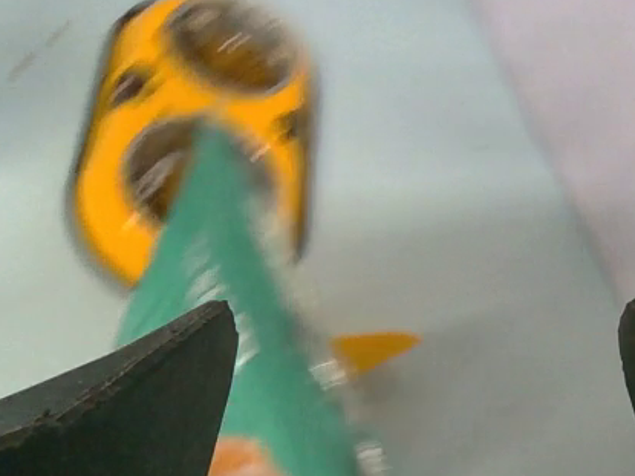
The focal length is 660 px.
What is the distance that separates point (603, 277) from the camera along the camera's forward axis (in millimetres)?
811

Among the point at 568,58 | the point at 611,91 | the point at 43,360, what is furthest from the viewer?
the point at 568,58

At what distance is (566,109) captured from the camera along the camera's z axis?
86.9 centimetres

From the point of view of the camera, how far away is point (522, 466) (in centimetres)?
63.8

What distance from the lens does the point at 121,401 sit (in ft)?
0.329

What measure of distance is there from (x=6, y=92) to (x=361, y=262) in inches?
14.18

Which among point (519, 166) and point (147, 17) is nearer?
point (147, 17)

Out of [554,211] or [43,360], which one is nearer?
[43,360]

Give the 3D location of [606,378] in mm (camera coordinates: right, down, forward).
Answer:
(341, 167, 732)

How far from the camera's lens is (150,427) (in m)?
0.111

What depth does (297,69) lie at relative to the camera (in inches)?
28.64

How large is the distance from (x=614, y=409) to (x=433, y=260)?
27.3cm

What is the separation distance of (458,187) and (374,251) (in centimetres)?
16.4

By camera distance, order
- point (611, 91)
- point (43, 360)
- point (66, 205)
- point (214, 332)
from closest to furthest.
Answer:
point (214, 332)
point (43, 360)
point (66, 205)
point (611, 91)

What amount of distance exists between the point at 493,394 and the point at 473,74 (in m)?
0.467

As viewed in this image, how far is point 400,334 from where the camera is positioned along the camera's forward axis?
0.601m

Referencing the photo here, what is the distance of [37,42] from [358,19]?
0.390 meters

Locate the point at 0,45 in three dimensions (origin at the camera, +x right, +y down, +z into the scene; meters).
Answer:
(-0.288, -0.178, 0.662)

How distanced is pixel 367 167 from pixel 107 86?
27.8 centimetres

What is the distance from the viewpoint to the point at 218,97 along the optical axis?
66.5cm

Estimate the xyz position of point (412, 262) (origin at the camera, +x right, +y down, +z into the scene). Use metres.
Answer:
(0.105, 0.027, 0.713)

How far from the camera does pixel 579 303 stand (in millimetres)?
774

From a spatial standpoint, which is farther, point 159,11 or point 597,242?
point 597,242
